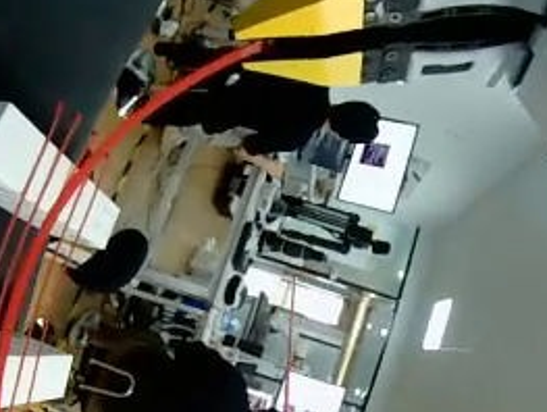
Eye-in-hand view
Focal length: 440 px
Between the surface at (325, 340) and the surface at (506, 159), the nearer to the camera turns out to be the surface at (506, 159).
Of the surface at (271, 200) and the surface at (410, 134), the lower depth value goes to the surface at (271, 200).
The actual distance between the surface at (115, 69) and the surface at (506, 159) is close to 12.8 feet.
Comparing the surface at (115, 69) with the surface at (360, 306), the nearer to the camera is the surface at (115, 69).
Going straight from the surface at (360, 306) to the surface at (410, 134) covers 11.3 feet.
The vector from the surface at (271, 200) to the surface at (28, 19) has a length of 6.0 feet.
